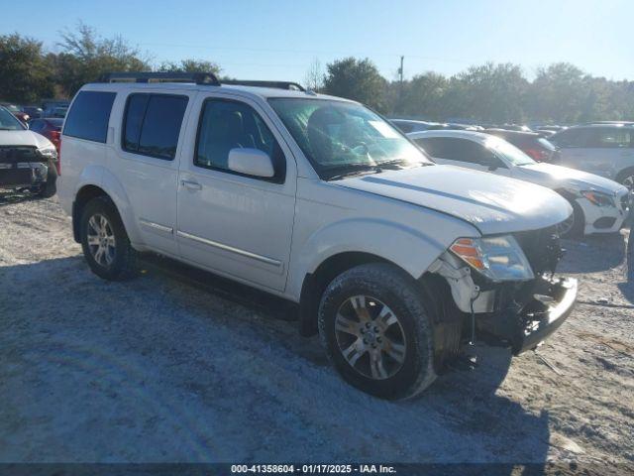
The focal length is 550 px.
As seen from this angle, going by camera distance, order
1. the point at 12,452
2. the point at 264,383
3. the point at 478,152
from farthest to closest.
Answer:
the point at 478,152, the point at 264,383, the point at 12,452

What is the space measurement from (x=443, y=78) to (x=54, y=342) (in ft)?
175

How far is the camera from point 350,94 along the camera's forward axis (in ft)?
143

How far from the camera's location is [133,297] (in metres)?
5.36

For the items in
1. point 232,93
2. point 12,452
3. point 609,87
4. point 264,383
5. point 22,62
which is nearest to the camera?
point 12,452

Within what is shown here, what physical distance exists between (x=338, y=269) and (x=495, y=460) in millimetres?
1561

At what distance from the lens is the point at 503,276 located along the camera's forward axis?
3.23 m

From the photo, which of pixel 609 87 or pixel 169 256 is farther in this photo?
pixel 609 87

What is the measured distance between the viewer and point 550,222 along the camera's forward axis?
3631 millimetres

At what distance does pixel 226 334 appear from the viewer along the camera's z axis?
4551 millimetres

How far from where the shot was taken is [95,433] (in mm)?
3105

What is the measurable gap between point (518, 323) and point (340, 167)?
1674 mm

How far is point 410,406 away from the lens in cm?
356

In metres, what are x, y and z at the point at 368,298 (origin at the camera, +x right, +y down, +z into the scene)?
(0.33, 0.39, 3.53)

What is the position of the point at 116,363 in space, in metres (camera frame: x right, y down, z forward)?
(-1.46, 0.91, 3.97)

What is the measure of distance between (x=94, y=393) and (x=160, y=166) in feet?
6.89

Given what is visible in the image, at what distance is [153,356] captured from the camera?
4.11 m

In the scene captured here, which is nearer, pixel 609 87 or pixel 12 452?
pixel 12 452

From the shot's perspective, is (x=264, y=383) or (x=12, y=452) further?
(x=264, y=383)

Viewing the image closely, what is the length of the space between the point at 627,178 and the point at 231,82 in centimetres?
1024

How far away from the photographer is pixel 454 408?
3.57 meters

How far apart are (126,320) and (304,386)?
6.23 feet

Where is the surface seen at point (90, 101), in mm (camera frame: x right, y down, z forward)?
(-2412, -1451, 5816)
